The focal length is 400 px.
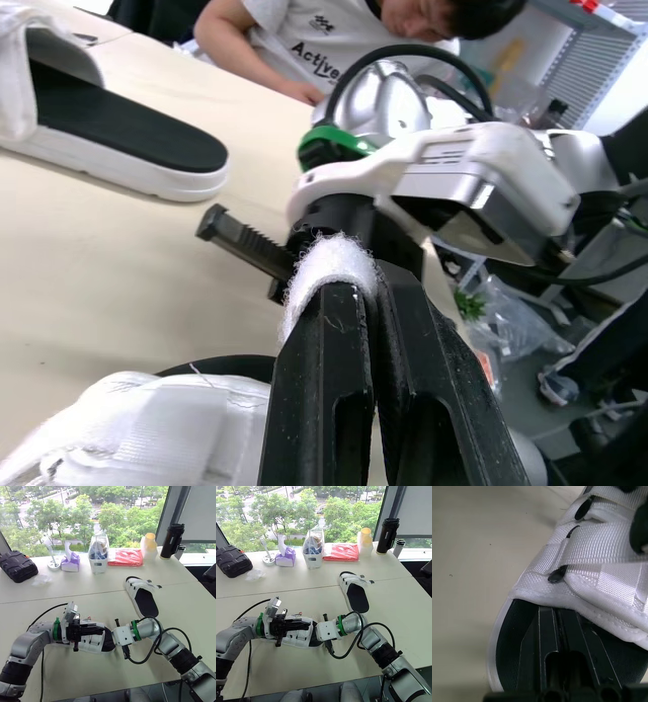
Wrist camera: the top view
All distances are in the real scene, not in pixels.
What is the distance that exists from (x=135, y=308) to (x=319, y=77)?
819 mm

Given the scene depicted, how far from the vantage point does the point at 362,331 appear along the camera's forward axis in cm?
6.7

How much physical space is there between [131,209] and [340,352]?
0.734ft

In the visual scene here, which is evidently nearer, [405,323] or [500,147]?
[405,323]

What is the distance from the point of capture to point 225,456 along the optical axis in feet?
0.37

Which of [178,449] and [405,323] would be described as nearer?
[405,323]

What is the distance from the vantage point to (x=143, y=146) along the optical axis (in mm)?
258

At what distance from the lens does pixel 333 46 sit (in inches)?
33.98

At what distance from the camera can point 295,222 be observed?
0.18 meters

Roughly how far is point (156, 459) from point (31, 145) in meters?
0.22

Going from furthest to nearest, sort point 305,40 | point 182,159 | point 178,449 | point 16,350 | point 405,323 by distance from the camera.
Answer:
1. point 305,40
2. point 182,159
3. point 16,350
4. point 178,449
5. point 405,323

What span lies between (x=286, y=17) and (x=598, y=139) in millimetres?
750

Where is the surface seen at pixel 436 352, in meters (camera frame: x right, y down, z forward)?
(0.017, 0.017, 0.064)

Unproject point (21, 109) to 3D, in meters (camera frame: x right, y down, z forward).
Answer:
(-0.174, -0.077, 0.225)

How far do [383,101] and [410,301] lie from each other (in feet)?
0.48

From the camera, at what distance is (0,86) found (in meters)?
0.22

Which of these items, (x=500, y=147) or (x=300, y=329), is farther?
(x=500, y=147)

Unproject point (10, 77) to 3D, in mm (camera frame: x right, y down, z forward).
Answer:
(-173, -92, 217)

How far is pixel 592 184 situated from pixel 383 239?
20.2cm

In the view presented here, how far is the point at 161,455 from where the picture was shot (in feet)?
0.35

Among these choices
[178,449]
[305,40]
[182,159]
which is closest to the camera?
[178,449]

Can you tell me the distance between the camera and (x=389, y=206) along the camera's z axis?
158 millimetres

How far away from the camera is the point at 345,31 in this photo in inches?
33.41
